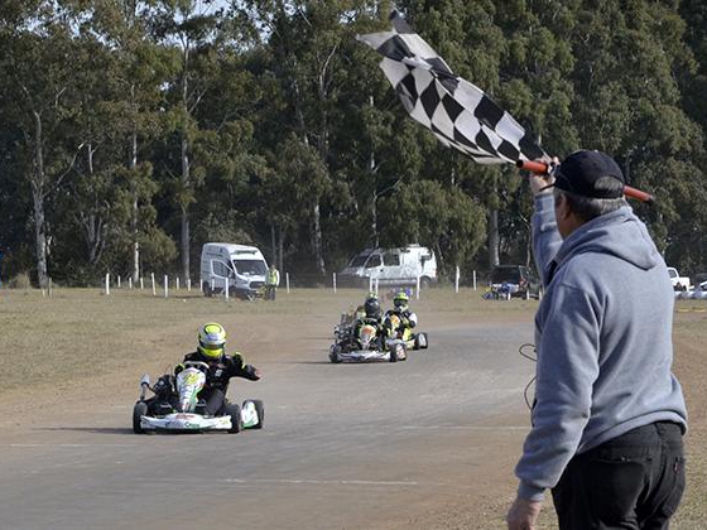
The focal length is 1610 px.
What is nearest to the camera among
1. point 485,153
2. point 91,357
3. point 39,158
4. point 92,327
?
point 485,153

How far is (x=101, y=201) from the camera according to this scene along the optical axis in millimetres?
74619

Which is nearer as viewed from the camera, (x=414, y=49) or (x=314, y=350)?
(x=414, y=49)

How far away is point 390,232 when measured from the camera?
75232 millimetres

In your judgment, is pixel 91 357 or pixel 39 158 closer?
pixel 91 357

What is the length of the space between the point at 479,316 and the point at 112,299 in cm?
1638

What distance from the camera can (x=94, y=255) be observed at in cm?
7600

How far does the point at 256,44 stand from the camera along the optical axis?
77.3 m

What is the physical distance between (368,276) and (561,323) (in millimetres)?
70895

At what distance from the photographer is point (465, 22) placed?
7824cm

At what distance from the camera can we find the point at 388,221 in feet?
247

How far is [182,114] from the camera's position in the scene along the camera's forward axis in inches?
2940

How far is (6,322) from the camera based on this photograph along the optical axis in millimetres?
41794

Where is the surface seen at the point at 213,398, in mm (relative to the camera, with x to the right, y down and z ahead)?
(-1499, 1431, 17352)

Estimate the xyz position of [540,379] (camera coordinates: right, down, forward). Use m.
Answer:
(0.59, 0.36, 5.03)

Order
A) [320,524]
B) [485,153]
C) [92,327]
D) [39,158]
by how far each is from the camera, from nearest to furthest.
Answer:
[485,153], [320,524], [92,327], [39,158]

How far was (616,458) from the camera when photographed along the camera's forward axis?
16.7 feet

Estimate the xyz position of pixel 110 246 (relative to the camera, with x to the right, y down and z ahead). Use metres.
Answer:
(-11.37, -0.86, 75.62)

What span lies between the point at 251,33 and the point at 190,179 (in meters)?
7.55

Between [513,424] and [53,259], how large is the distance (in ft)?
204

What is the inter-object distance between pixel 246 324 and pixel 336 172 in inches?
1392

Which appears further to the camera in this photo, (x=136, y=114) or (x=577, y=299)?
(x=136, y=114)

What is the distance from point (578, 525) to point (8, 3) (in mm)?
68399
